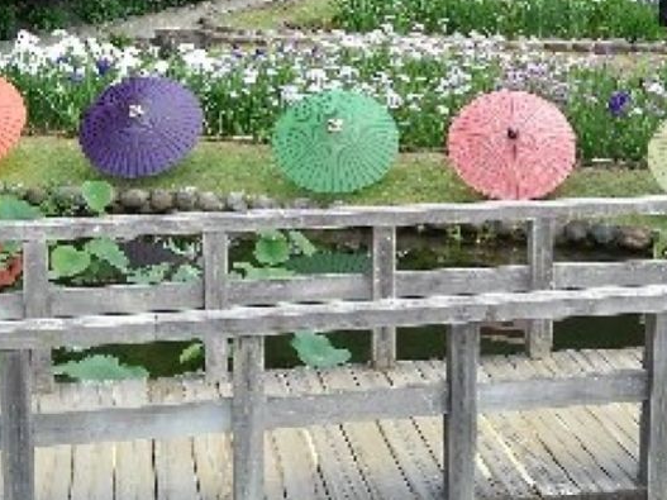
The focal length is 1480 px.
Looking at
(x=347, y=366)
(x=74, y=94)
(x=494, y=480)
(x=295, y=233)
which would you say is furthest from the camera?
(x=74, y=94)

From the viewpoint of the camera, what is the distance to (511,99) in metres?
11.0

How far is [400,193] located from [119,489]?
6169 millimetres

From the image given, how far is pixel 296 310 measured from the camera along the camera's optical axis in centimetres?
526

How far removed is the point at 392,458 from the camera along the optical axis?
5.97 meters

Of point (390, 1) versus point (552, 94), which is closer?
point (552, 94)

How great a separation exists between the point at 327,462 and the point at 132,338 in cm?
114

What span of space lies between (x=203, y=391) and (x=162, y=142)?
516 cm

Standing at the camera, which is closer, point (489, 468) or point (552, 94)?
point (489, 468)

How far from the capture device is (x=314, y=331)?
17.5 feet

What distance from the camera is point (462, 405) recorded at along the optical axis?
547 centimetres

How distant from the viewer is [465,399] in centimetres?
547

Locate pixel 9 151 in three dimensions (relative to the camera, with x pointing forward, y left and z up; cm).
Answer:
(1225, 266, 81)

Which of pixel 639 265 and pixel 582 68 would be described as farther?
pixel 582 68

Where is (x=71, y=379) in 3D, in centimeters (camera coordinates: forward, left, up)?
(764, 134, -66)

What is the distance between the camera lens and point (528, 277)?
729cm

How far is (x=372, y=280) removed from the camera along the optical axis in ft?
23.2

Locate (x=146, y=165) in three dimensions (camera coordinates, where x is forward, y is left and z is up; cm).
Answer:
(1177, 148, 67)

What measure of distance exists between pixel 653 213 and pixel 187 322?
2.50 metres

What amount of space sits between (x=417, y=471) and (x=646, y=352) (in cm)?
102

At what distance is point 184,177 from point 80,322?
6831 millimetres

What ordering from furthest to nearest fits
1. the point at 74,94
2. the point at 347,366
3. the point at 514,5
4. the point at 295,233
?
the point at 514,5
the point at 74,94
the point at 295,233
the point at 347,366

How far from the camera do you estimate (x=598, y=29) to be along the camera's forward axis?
1544cm
